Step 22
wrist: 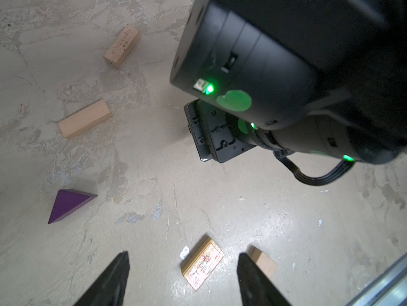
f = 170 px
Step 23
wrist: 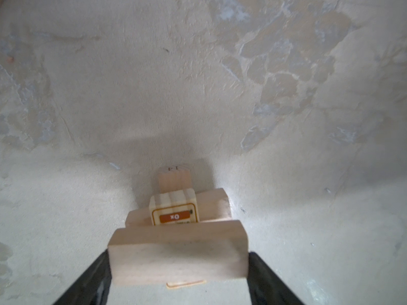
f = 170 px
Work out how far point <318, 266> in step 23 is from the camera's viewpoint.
roughly 19.4 centimeters

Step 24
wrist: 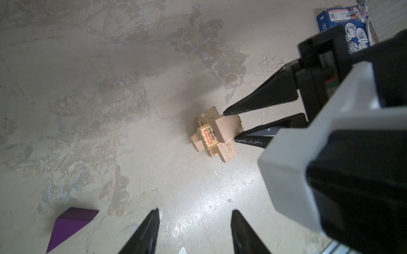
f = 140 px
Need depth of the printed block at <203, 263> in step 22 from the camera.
roughly 24.5 centimeters

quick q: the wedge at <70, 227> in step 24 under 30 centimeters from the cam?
yes

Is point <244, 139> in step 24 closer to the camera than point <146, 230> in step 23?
no

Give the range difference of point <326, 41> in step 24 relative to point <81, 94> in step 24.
roughly -14.4 centimeters

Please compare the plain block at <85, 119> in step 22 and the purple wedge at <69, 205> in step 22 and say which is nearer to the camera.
the purple wedge

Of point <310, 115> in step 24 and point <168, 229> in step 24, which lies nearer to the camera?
point <310, 115> in step 24

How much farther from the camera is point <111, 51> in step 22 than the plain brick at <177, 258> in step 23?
17.9 centimeters

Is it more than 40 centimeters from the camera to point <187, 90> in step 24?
no

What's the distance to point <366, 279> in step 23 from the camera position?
roughly 20.8 centimeters

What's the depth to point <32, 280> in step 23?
roughly 14.2 centimeters

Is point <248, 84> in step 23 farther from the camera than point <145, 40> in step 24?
no

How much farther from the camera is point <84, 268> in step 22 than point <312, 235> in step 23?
3.9 centimeters

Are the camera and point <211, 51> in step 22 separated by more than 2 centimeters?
yes

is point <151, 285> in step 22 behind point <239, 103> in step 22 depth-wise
yes

